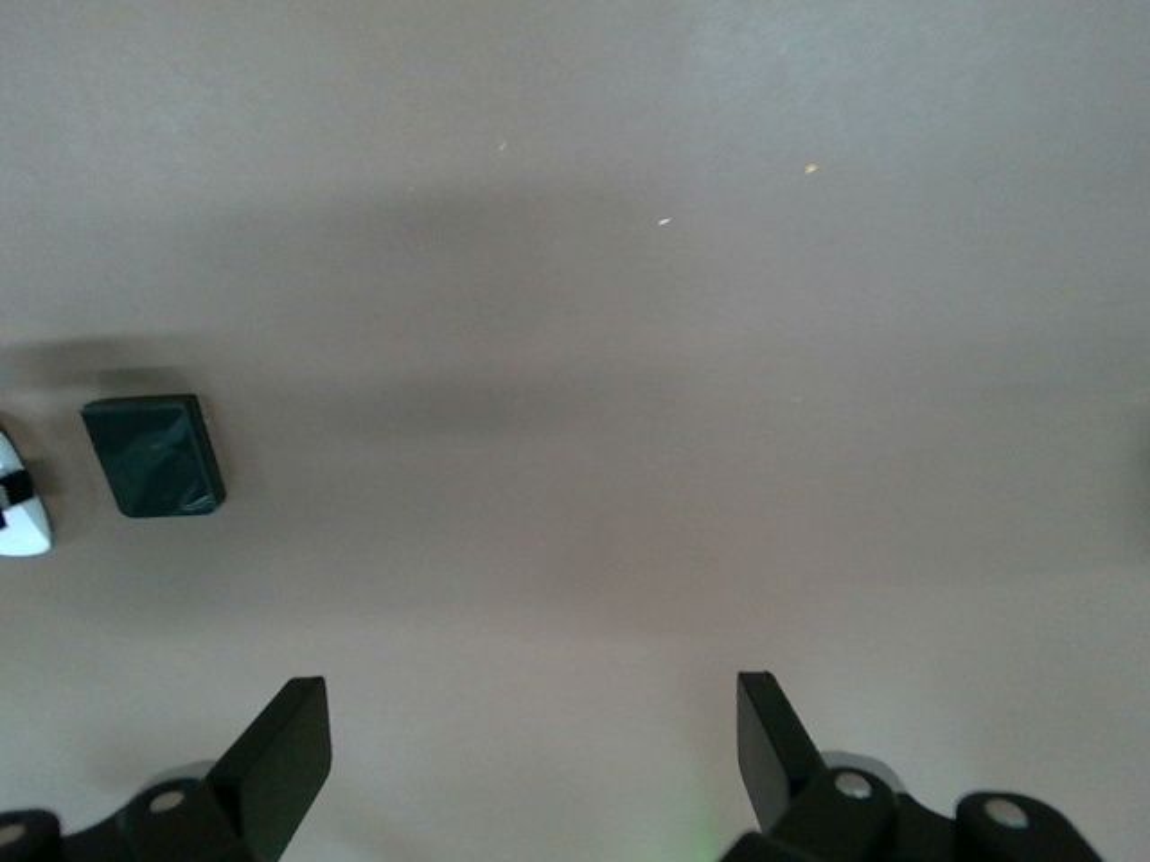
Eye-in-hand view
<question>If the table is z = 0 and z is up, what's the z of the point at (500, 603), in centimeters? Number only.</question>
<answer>0.0</answer>
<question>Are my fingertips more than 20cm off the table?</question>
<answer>Yes.</answer>
